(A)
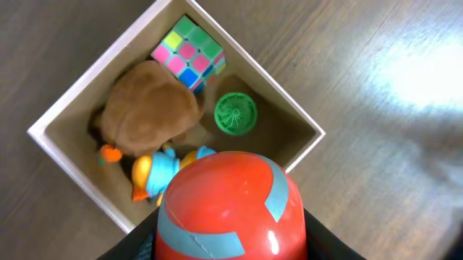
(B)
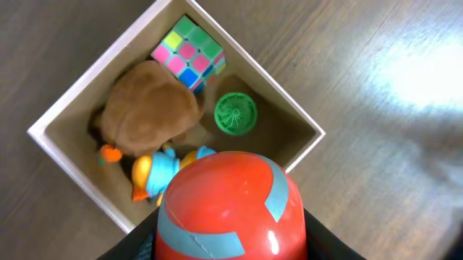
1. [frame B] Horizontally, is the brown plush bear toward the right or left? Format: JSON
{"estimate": "left"}
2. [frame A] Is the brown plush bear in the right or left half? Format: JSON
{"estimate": "left"}
